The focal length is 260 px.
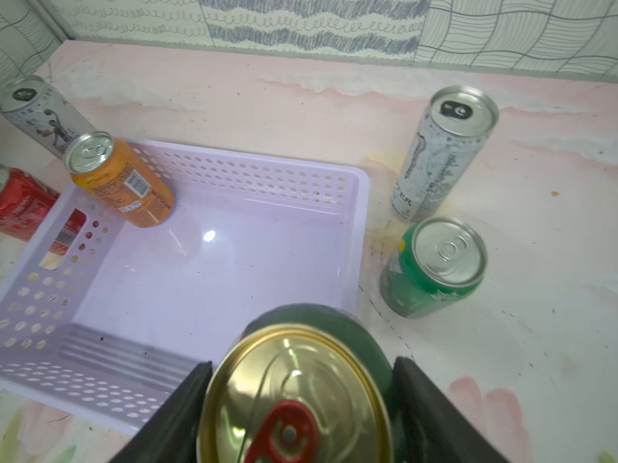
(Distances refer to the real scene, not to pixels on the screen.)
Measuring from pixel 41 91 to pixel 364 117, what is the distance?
40.7 cm

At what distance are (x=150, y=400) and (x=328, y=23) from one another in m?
0.581

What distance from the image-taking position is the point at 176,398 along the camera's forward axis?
75 millimetres

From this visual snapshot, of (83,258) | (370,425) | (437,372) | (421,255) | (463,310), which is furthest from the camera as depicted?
(83,258)

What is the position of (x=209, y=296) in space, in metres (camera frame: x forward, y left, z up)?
(0.313, 0.122, -0.073)

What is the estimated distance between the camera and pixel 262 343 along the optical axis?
83 mm

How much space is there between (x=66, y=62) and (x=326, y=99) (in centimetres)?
57.9

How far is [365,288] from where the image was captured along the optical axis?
308 mm

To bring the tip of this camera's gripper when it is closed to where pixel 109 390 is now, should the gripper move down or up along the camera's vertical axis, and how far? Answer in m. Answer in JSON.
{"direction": "down", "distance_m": 0.094}

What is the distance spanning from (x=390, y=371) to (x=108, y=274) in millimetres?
381

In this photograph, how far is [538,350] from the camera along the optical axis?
274mm

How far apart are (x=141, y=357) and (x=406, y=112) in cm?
48.3

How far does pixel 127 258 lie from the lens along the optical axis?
340 millimetres

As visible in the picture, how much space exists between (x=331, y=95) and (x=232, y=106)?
0.174 m

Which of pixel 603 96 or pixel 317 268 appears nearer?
pixel 317 268

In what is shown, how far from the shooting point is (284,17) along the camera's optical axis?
1.554ft

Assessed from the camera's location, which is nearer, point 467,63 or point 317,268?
point 317,268

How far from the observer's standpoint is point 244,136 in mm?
420

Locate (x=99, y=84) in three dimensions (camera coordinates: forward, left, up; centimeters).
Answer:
(50.3, 42.0, 27.6)

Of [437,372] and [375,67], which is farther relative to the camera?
[375,67]

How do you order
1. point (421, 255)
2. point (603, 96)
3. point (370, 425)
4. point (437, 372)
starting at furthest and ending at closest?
1. point (603, 96)
2. point (437, 372)
3. point (421, 255)
4. point (370, 425)

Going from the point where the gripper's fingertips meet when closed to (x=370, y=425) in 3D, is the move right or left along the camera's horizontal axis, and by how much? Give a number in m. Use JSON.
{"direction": "right", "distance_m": 0.018}

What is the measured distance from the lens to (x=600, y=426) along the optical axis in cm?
24.7

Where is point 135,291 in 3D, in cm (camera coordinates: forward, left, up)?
(32.1, 21.9, -7.0)

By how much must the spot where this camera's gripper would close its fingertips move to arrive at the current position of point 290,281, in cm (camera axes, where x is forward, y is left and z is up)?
(21.9, 2.1, -0.7)

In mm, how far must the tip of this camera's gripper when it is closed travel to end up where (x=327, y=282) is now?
216

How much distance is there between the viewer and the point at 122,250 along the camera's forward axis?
1.134 ft
